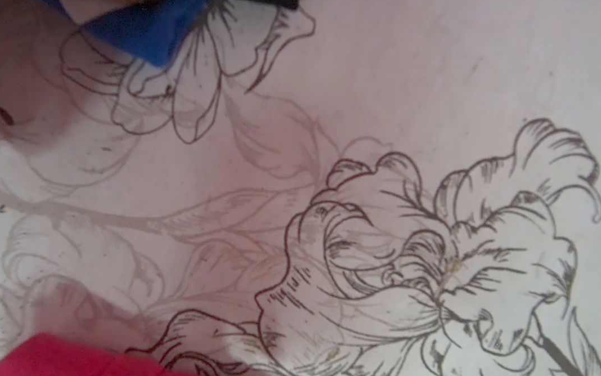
[INFO] camera-to-pixel 599,67 distance: 0.115 meters
[INFO] pixel 43,196 depth: 0.084 meters
[INFO] pixel 599,67 ↔ pixel 40,96 distance: 0.146 meters
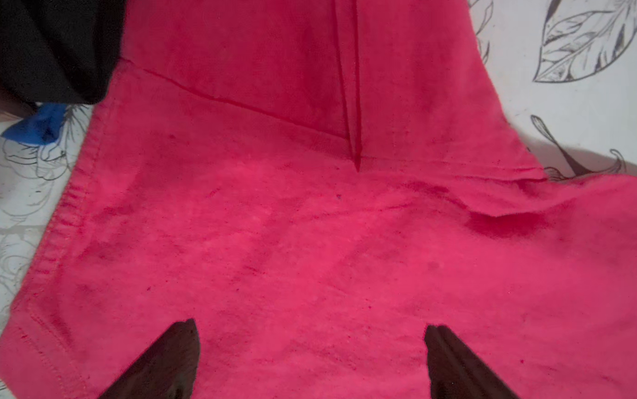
[INFO] camera-to-pixel 505,136 distance: 0.136 meters
[INFO] pixel 387,247 depth: 0.157 meters
[INFO] pixel 357,366 ↔ pixel 535,385 distance: 0.098 meters
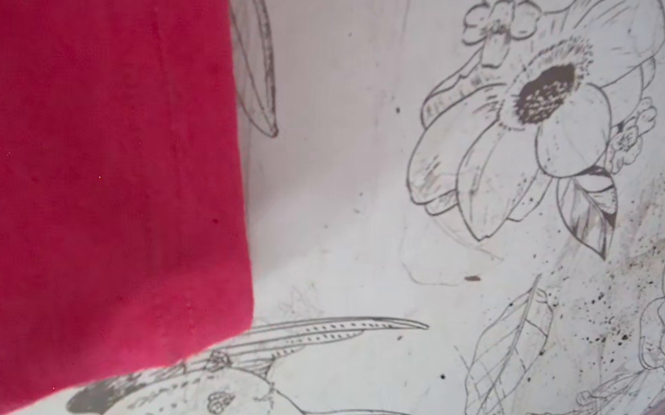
[INFO] camera-to-pixel 268,17 distance: 0.102 meters
[INFO] pixel 158,198 depth: 0.098 meters
[INFO] pixel 62,381 ↔ pixel 158,198 distance: 0.044 meters
